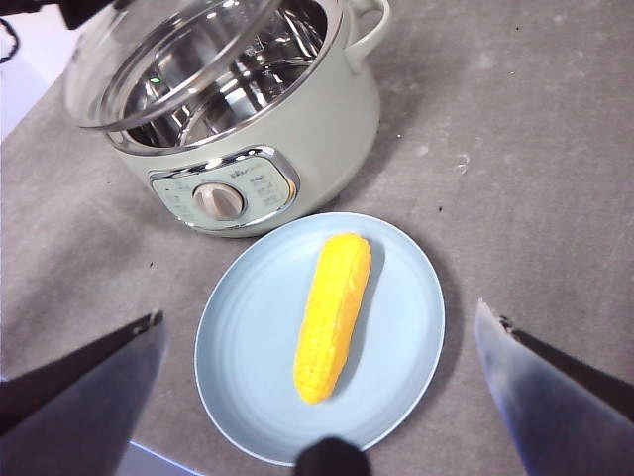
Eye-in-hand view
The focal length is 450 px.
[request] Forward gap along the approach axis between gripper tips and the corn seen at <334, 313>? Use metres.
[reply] The approach-axis offset between the TCP and the corn seen at <334, 313> is 0.164 metres.
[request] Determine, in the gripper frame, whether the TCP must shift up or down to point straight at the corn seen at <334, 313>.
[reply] To aim directly at the corn seen at <334, 313>, the end effector must shift, in its own frame, down.
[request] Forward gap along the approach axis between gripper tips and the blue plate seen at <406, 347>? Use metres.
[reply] The approach-axis offset between the TCP and the blue plate seen at <406, 347> is 0.156 metres.
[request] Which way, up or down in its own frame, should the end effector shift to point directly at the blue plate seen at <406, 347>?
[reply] For pointing at the blue plate seen at <406, 347>, the required vertical shift in the tool frame is down.
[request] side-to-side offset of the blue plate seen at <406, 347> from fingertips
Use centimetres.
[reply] With respect to the gripper tips, the lateral displacement of the blue plate seen at <406, 347> is 5.9 centimetres right.
